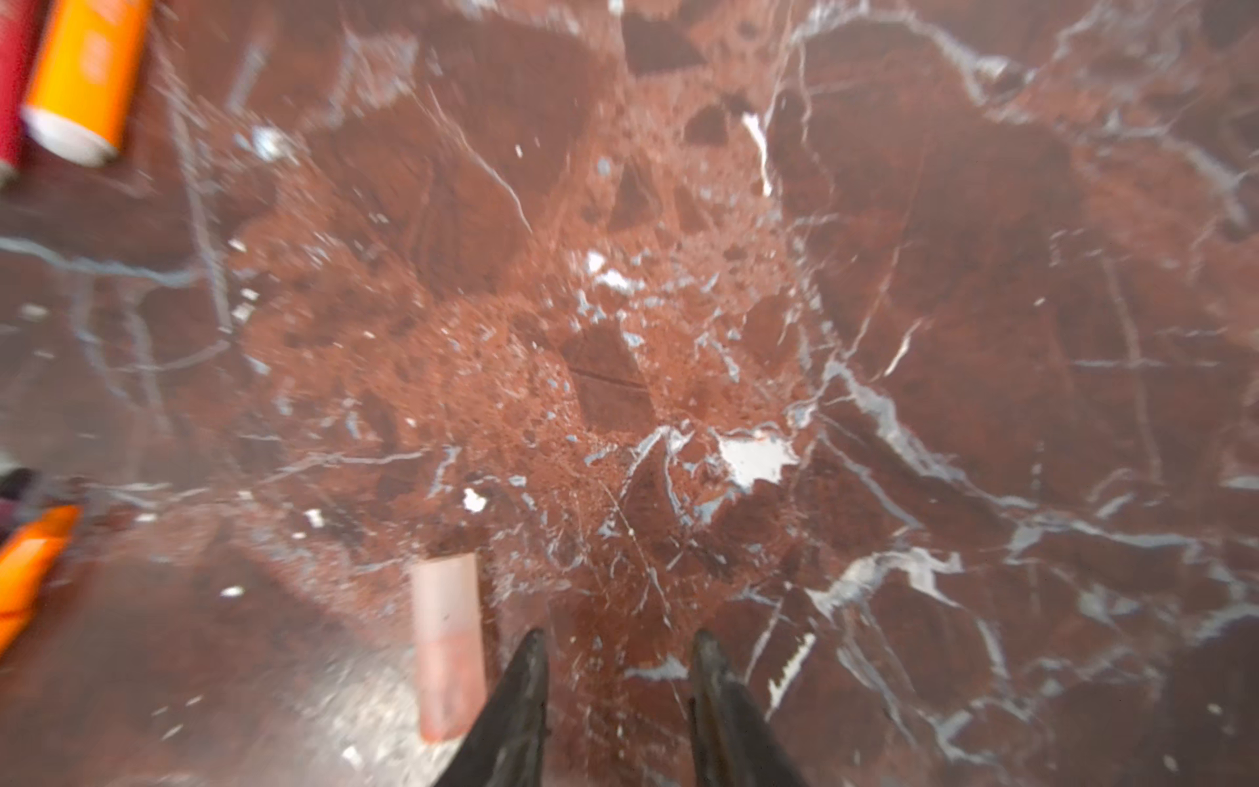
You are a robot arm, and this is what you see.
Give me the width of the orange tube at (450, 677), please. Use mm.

16mm

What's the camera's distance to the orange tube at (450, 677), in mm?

Approximately 107mm.

